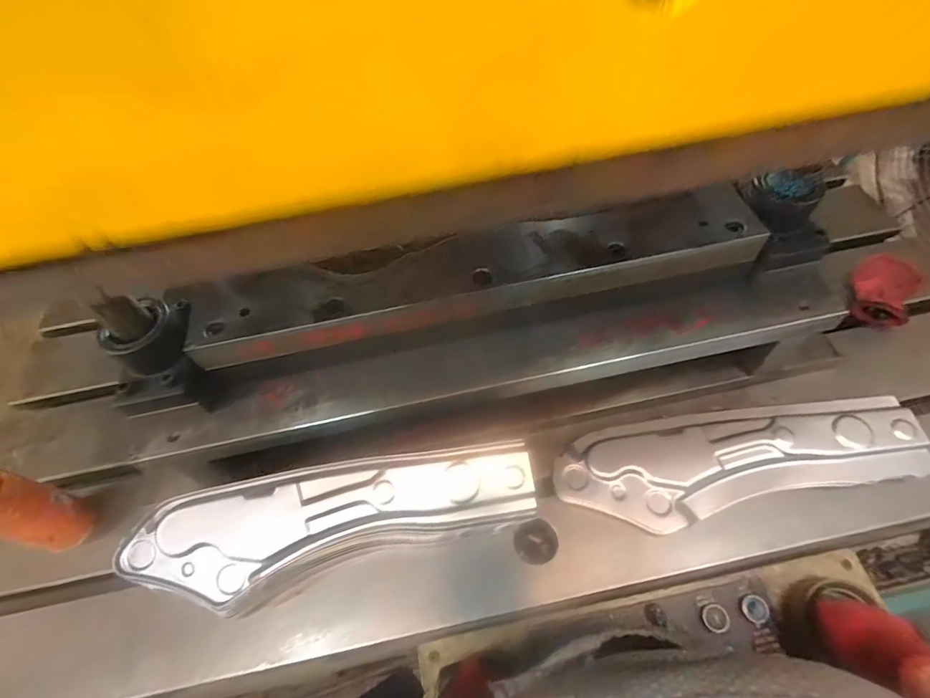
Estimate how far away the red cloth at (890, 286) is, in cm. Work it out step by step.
Opposite edges: (848, 281), (923, 281)
Real size ≈ 10.9 cm
Size in pixels = 923 - 848 = 75 px
Focal length ≈ 470 px
Distance = focal length × real size / size in pixels = 470 × 10.9 / 75 = 68.3 cm
